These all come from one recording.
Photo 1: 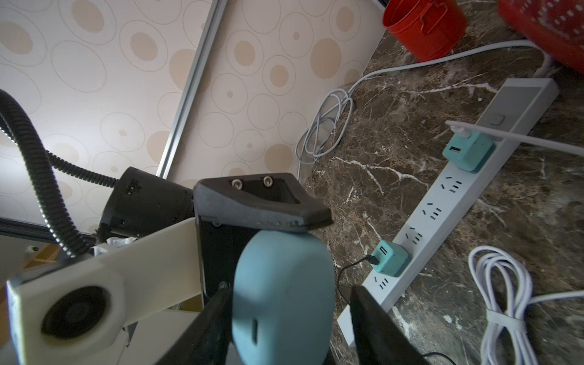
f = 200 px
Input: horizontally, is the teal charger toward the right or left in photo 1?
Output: right
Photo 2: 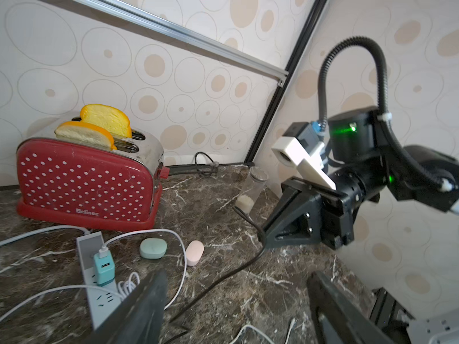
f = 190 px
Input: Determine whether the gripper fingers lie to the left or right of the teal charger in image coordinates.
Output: right
